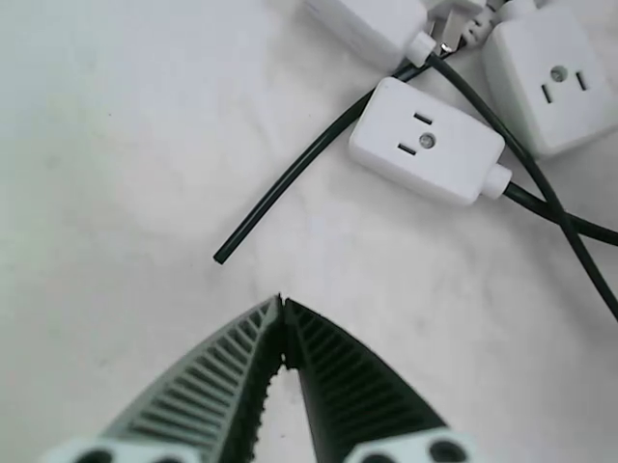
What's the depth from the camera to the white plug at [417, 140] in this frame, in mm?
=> The white plug at [417, 140] sits about 143 mm away.
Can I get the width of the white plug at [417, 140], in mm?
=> roughly 29 mm
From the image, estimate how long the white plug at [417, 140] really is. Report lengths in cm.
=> Roughly 5.3 cm.
